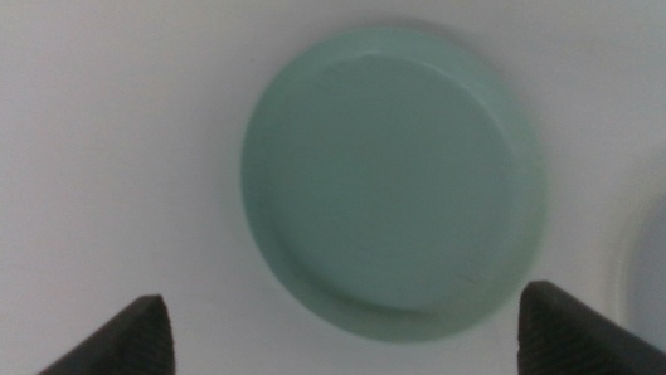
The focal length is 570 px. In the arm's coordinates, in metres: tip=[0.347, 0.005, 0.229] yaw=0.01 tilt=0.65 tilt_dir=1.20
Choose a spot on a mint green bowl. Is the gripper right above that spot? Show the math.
Mint green bowl: pixel (394, 175)
Going straight down, the gripper lands at: (241, 326)
Gap right in the picture ≈ 0.094 m
Gap up in the picture ≈ 0.088 m
Picture right, in the arm's axes = (cos(yaw), sin(yaw)) = (cos(0.01), sin(0.01)) = (1.000, 0.010)
Picture up, in the arm's axes = (-sin(yaw), cos(yaw)) = (-0.010, 1.000)
Move = gap right × picture right + gap up × picture up = 0.094 × (1.000, 0.010) + 0.088 × (-0.010, 1.000) = (0.093, 0.089) m
New position = tip + move = (0.347, 0.005) + (0.093, 0.089) = (0.440, 0.094) m
Distance to move = √(0.093² + 0.089²) = 0.129 m
Lined up (within 0.02 m)? 0.129 ≥ 0.02, so no
